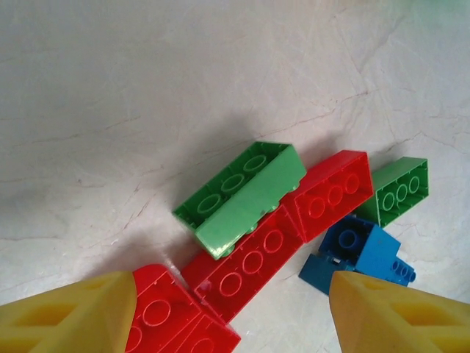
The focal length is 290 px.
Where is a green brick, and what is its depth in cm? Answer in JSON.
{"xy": [242, 190], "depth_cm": 13.1}
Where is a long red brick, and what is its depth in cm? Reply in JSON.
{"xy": [253, 261], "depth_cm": 15.4}
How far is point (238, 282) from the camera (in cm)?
15.0
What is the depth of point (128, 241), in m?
0.14
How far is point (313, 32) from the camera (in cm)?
17.6
